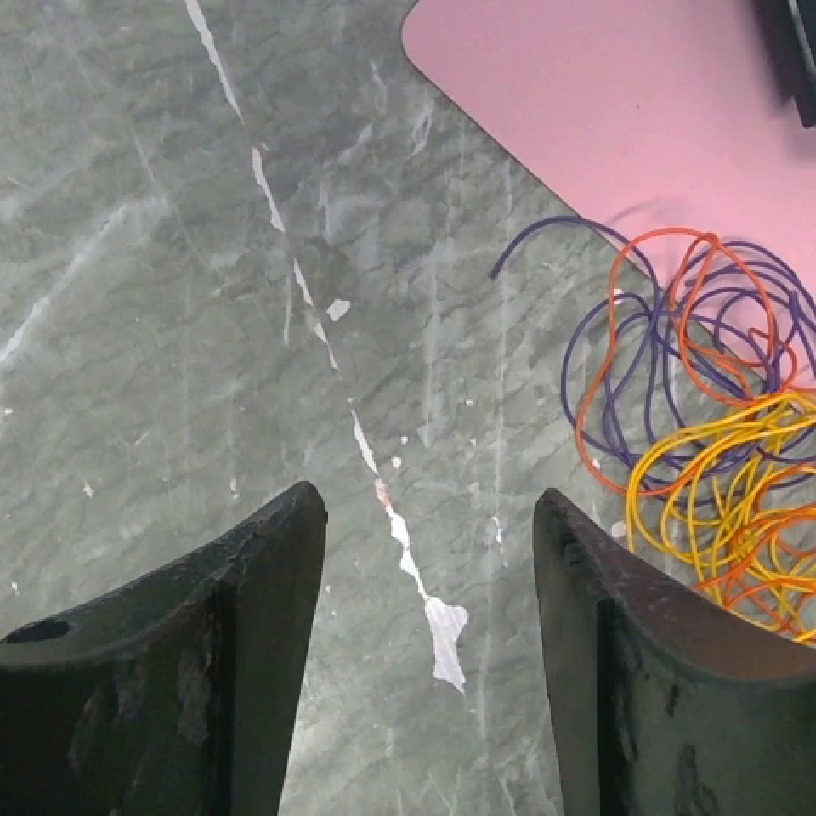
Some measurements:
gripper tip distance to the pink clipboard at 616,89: 22.2 cm
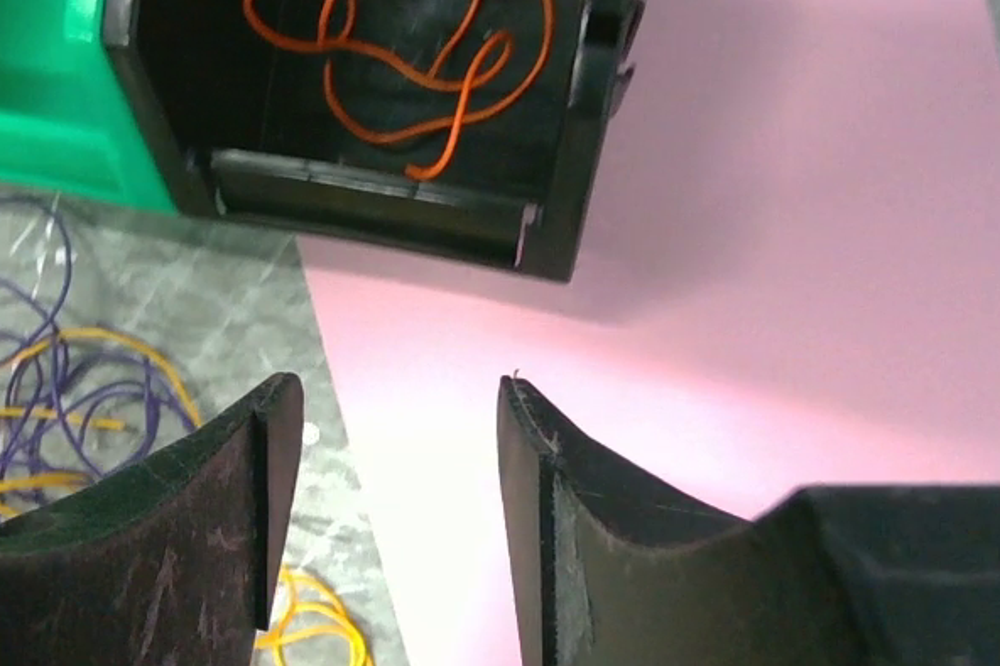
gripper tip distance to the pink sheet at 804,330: 14.2 cm
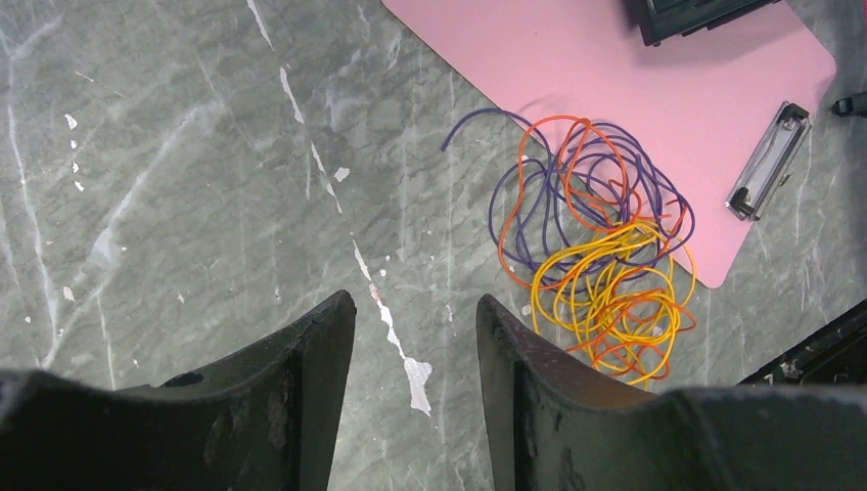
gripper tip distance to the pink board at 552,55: 20.6 cm
